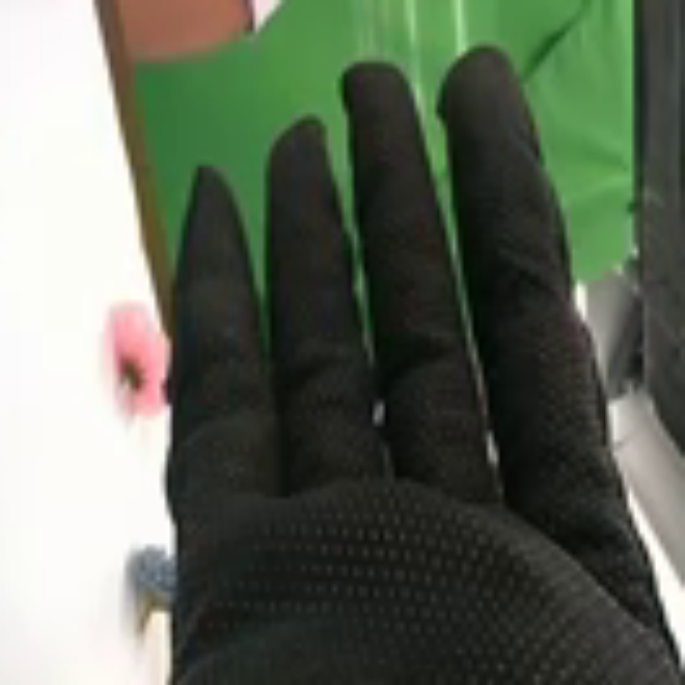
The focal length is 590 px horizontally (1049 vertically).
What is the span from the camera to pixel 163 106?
1.25 metres

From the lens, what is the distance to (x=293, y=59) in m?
1.26

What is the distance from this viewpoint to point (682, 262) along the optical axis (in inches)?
103.70

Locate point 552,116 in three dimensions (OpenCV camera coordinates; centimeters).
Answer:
(56.8, -34.2, 152.5)

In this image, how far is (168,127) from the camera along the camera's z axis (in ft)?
4.13

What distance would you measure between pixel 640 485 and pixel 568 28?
232.4 cm

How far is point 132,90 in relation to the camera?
50.3 centimetres

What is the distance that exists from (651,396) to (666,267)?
0.82m

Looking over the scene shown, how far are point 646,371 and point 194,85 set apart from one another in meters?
3.04

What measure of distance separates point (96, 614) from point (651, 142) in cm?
285.8

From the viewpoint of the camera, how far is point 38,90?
32.7 centimetres

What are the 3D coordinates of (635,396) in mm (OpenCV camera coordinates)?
(1763, 184, 3442)

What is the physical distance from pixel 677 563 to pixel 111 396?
10.576ft

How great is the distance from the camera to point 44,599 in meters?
0.28

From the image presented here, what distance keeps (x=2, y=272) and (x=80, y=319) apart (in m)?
0.07

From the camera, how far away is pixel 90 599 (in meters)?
0.32

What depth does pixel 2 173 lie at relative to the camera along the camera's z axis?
0.922 ft

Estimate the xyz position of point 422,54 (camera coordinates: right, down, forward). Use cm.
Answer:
(20.4, -41.0, 144.4)
